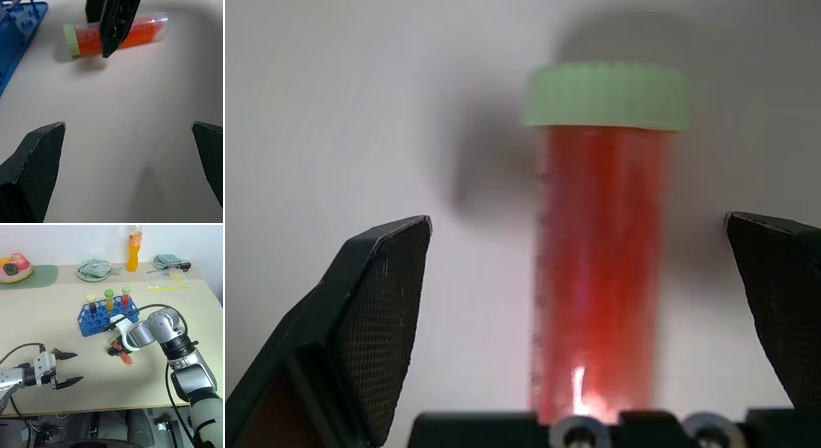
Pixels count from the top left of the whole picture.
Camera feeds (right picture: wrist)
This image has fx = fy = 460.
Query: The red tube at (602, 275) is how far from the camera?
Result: Looks like 0.099 meters.
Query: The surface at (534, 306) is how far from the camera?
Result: Looks like 0.114 meters.
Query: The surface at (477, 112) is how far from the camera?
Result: Looks like 0.118 meters.
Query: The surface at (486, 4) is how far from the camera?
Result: Looks like 0.113 meters.
